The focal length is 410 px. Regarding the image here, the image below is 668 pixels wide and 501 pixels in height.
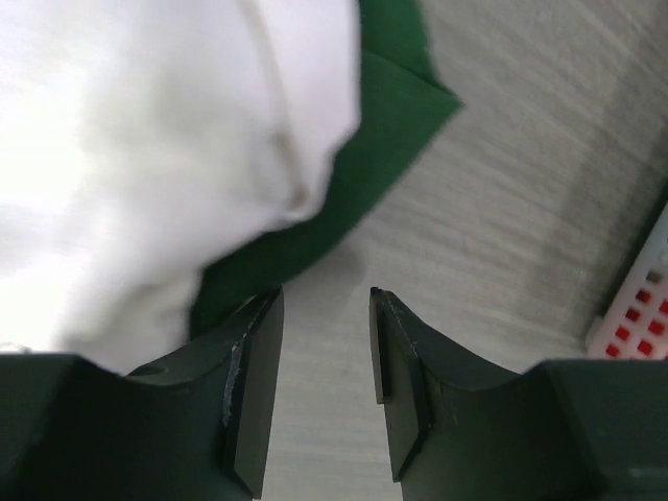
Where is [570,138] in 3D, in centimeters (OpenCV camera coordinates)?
(10.3, -4.9, 17.8)

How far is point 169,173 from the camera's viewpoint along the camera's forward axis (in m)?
0.120

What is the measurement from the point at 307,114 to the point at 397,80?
1.36 inches

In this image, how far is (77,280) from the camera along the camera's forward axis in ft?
0.390

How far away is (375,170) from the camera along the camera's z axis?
5.80 inches

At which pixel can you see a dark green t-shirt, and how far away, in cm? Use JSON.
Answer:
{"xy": [391, 136], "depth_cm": 14.4}

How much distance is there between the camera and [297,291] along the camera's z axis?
15.8 centimetres

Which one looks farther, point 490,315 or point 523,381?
point 490,315

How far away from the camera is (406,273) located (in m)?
0.173

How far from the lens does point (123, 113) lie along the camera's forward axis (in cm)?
11.3

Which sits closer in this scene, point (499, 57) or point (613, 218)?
point (499, 57)

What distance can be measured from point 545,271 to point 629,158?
0.219ft

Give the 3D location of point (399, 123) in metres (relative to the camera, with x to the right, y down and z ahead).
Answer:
(0.022, -0.044, 0.144)

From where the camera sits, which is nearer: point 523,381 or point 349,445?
point 523,381

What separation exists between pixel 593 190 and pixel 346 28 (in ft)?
0.472

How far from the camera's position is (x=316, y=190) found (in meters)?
0.139

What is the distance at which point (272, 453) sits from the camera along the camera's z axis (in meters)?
0.182

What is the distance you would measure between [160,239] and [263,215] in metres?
0.032
